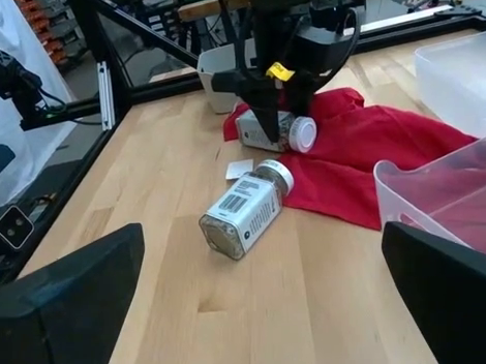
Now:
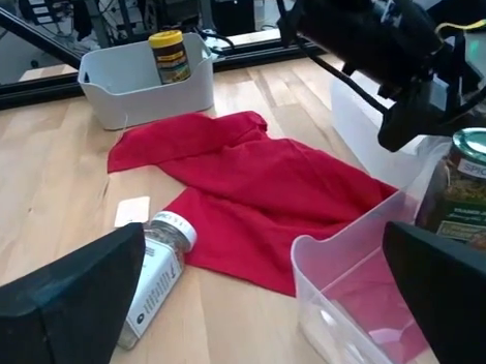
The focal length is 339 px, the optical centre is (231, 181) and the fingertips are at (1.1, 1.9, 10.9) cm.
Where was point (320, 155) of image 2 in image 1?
[408, 115]
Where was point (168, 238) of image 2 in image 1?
[270, 178]
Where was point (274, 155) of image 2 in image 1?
[365, 120]
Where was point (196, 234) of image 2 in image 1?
[294, 182]
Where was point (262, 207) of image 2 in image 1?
[353, 164]
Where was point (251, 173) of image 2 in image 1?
[345, 136]
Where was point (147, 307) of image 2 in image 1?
[252, 228]
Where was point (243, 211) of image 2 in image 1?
[336, 165]
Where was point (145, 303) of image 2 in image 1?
[251, 224]
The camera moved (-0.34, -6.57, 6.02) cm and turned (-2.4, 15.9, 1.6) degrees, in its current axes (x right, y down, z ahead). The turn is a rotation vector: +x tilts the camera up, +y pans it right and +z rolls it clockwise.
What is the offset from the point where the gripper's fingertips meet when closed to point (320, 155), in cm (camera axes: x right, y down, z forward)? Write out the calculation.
Match in image 1: (408, 115)
Lens distortion: small
With the camera's turn undone = (408, 115) rotated by (2.4, -15.9, -1.6) degrees = (300, 104)
Shift in y = 104 − 155 = -51 px
Pixels from centre = 104 − 181 = -77 px
Depth = (focal length × move down − pixels from centre × move ahead) ÷ shift = (339 × (-6.57) − (-77) × 6.02) ÷ (-51) = (-2227.23 − (-463.54)) ÷ (-51) = -1763.69 ÷ (-51) = 34.6 cm
Right of the camera = (x − centre x) × depth ÷ focal length = (320 − 231) × 34.6 ÷ 339 = 9.1 cm
Down from the camera = (y − centre y) × depth ÷ focal length = (155 − 181) × 34.6 ÷ 339 = -2.7 cm
Offset = (right, down, depth) − fingertips = (9.1, -2.7, 34.6) − (1.1, 1.9, 10.9) = (8.0, -4.6, 23.7) cm
Between the fingers? no
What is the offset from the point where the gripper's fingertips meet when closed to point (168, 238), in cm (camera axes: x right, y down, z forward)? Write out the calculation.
Match in image 1: (270, 178)
Lens distortion: small
With the camera's turn undone = (270, 178) rotated by (2.4, -15.9, -1.6) degrees = (175, 164)
Shift in y = 164 − 238 = -74 px
Pixels from centre = 164 − 181 = -17 px
Depth = (focal length × move down − pixels from centre × move ahead) ÷ shift = (339 × (-6.57) − (-17) × 6.02) ÷ (-74) = (-2227.23 − (-102.34)) ÷ (-74) = -2124.89 ÷ (-74) = 28.7 cm
Right of the camera = (x − centre x) × depth ÷ focal length = (168 − 231) × 28.7 ÷ 339 = -5.3 cm
Down from the camera = (y − centre y) × depth ÷ focal length = (238 − 181) × 28.7 ÷ 339 = 4.8 cm
Offset = (right, down, depth) − fingertips = (-5.3, 4.8, 28.7) − (1.1, 1.9, 10.9) = (-6.4, 2.9, 17.8) cm
Between the fingers? no
